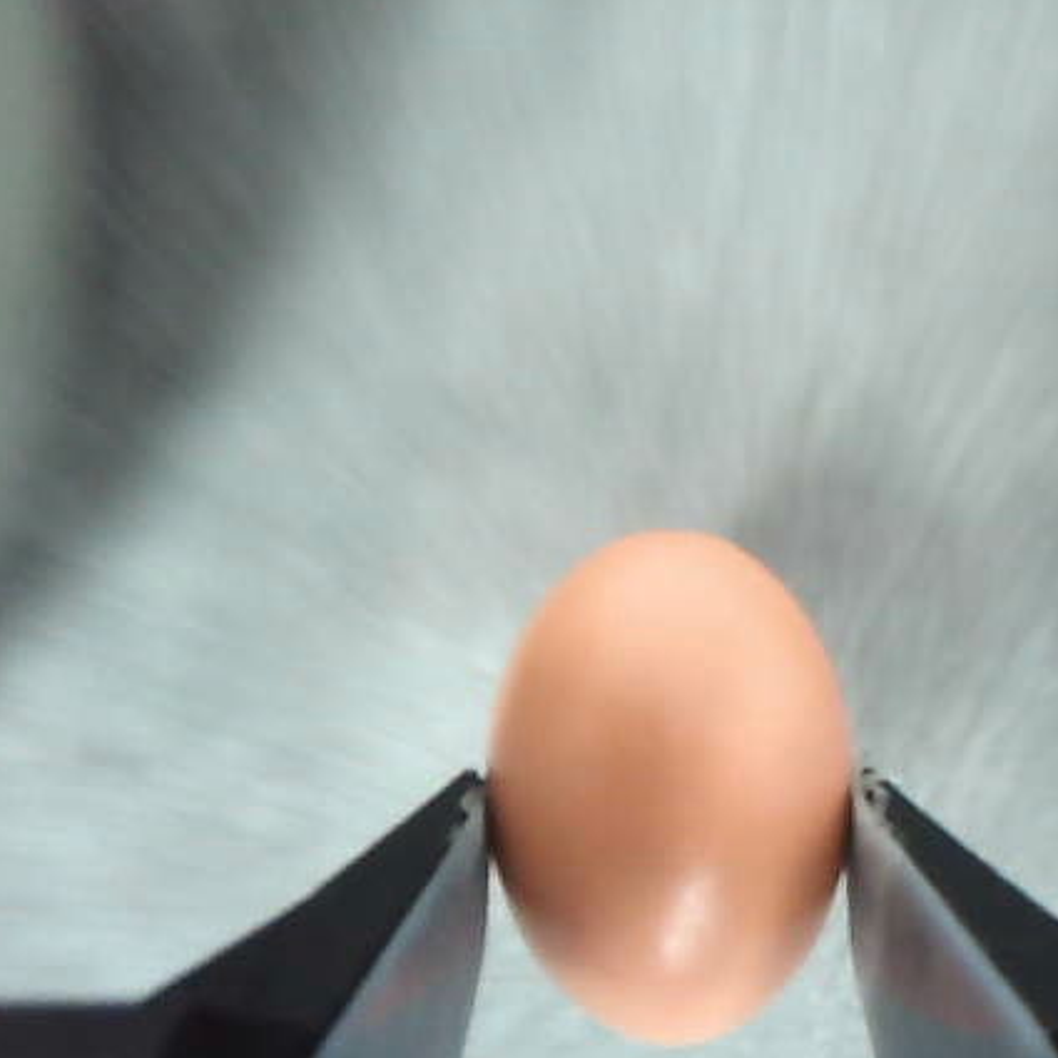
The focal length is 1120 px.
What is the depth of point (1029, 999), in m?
0.084
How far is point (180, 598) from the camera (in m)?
0.198
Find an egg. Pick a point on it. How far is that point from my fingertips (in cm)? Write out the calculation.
Where the fingertips would meet: pixel (683, 800), depth ≈ 13.4 cm
Egg: pixel (673, 743), depth ≈ 11.3 cm
Ahead = object depth − fingertip depth = 11.3 − 13.4 = -2.1 cm
Right of the fingertips ≈ -0.1 cm
Down from the fingertips ≈ -1.0 cm
Distance = √(ahead² + right² + down²) = √((-2.1)² + (-0.1)² + (-1.0)²) = 2.3 cm
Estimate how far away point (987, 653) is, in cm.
18.6
